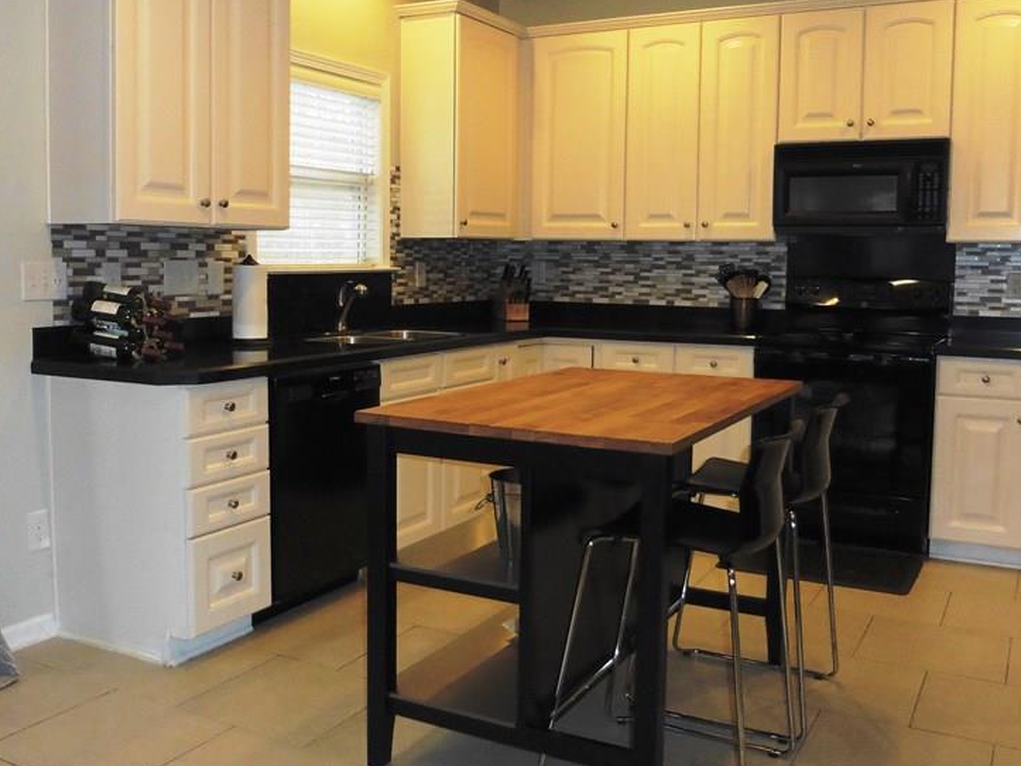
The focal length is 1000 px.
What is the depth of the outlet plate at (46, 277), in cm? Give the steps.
Edge pixels: (19, 279), (68, 279)
Real size ≈ 15.8 cm
Size in pixels = 68 - 19 = 49 px
Distance = focal length × real size / size in pixels = 1000 × 15.8 / 49 = 322.4 cm
